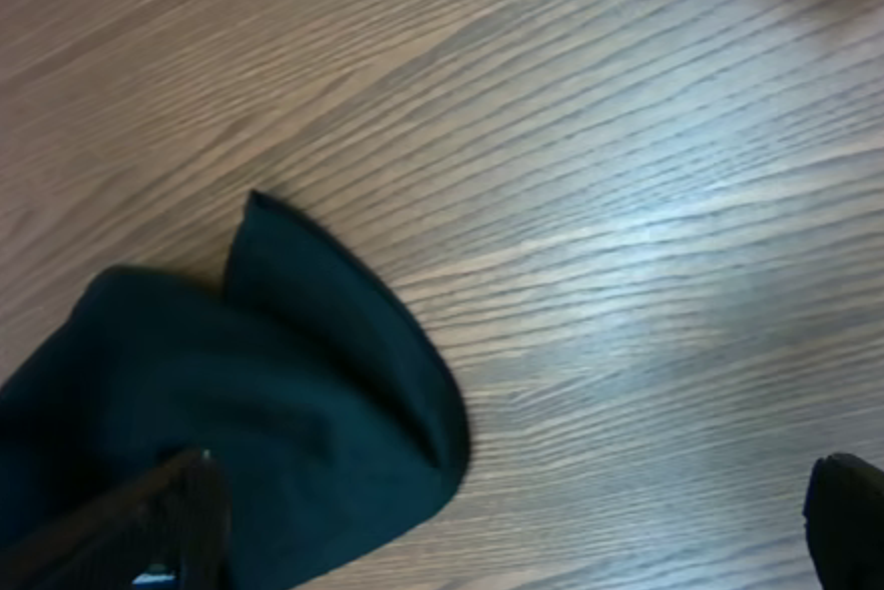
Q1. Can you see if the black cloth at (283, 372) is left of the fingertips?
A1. Yes

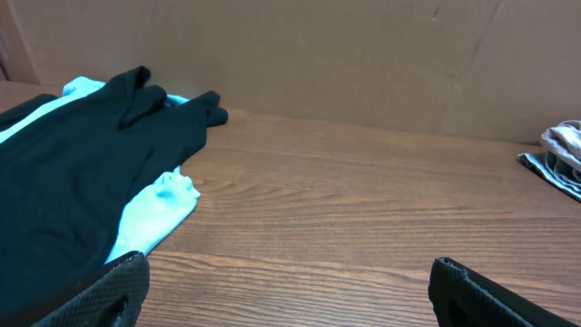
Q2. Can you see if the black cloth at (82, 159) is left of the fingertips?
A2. Yes

